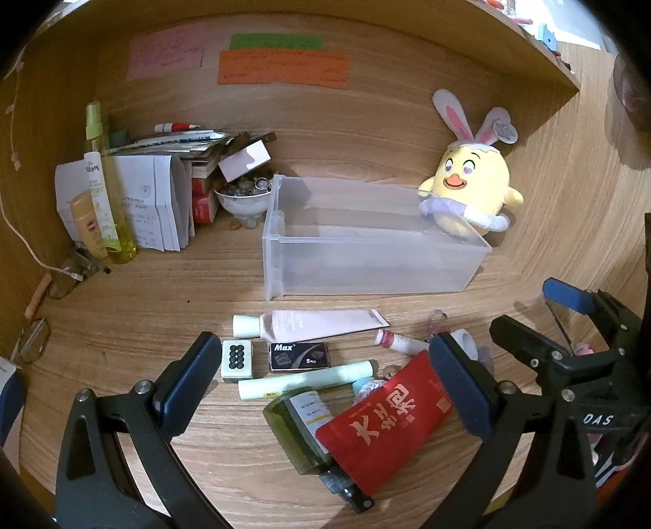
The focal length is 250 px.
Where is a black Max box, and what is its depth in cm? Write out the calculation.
Location: (299, 356)
Opposite edges: (268, 357), (329, 356)
Span in pixels = sqrt((329 - 268)^2 + (357 - 356)^2) = 61 px
Real span: about 5.1 cm
Depth = focal length * real span / span in pixels = 250 * 5.1 / 61 = 20.9 cm
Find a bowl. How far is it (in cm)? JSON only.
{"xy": [244, 200], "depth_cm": 32.8}
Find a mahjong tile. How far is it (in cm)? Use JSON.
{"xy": [237, 358], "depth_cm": 17.9}
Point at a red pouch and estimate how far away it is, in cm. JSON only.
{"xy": [387, 419], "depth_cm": 13.9}
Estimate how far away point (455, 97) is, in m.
0.336
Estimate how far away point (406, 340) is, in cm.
21.4
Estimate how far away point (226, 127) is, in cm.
34.8
